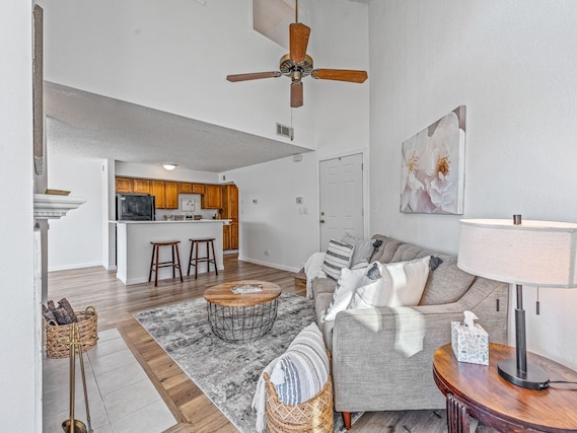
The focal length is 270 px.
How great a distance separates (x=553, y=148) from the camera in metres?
1.14

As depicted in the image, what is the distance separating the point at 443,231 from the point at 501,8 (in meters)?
1.42

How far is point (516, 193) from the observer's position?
1.35m

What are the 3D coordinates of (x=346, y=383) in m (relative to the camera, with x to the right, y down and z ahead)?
(0.29, 0.84, 1.35)

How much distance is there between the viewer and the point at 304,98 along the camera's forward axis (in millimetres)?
4557

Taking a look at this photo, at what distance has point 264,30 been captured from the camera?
4304 mm

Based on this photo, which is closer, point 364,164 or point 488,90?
point 488,90

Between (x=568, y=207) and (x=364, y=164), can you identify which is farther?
(x=364, y=164)

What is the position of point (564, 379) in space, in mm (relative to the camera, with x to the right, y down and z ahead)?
(973, 575, 925)

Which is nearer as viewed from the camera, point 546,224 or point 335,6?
point 546,224

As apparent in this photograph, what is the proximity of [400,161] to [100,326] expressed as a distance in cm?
355

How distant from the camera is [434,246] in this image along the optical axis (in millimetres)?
2250

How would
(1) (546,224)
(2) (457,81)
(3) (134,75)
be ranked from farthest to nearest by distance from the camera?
(3) (134,75)
(2) (457,81)
(1) (546,224)

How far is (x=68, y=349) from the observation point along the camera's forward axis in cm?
127

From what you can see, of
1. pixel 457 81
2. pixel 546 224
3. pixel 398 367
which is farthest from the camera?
pixel 457 81

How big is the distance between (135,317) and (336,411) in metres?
2.49

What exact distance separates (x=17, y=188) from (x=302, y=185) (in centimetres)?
419

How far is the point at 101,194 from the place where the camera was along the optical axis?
5.96m

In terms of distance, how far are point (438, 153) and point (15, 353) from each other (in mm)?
2621

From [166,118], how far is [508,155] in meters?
3.27

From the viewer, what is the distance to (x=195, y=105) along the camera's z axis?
3.23m

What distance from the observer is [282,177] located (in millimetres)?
5434

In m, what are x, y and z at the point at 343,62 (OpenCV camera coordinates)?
(0.86, -2.40, 4.19)
